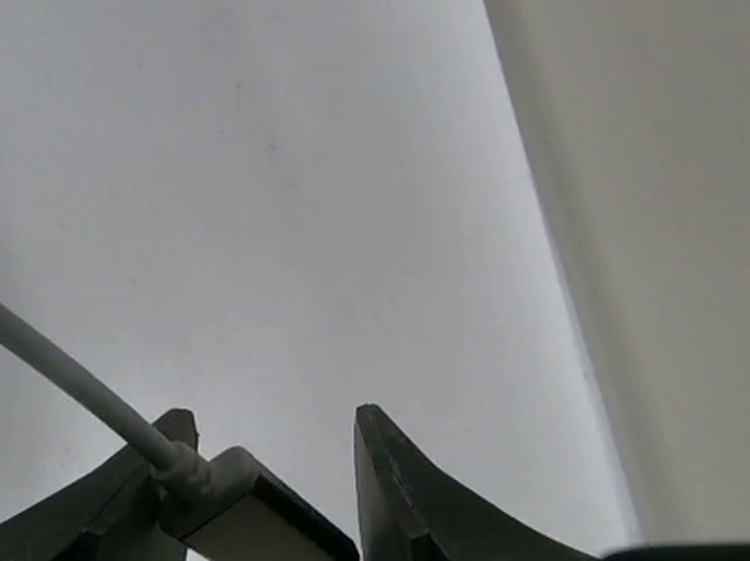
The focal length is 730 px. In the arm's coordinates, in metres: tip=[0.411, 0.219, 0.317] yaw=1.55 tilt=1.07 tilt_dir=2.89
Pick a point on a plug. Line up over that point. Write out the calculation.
Plug: at (263, 532)
Where the gripper would land: (100, 436)
Error right in the picture ≈ -0.013 m (measured in the arm's xy plane; from this camera angle, the point appears right of the landing spot)
Error up in the picture ≈ -0.017 m
Picture right, in the arm's axes = (cos(yaw), sin(yaw)) = (cos(1.55), sin(1.55)) = (0.021, 1.000)
Picture up, in the arm's axes = (-sin(yaw), cos(yaw)) = (-1.000, 0.021)
Move = error right * picture right + error up * picture up = -0.013 * (0.021, 1.000) + (-0.017) * (-1.000, 0.021) = (0.017, -0.013) m
Goal = tip + move = (0.411, 0.219) + (0.017, -0.013) = (0.428, 0.206) m
Distance to move = sqrt(0.017^2 + (-0.013)^2) = 0.021 m
Lined up already (within 0.02 m)? 0.021 >= 0.02, so no
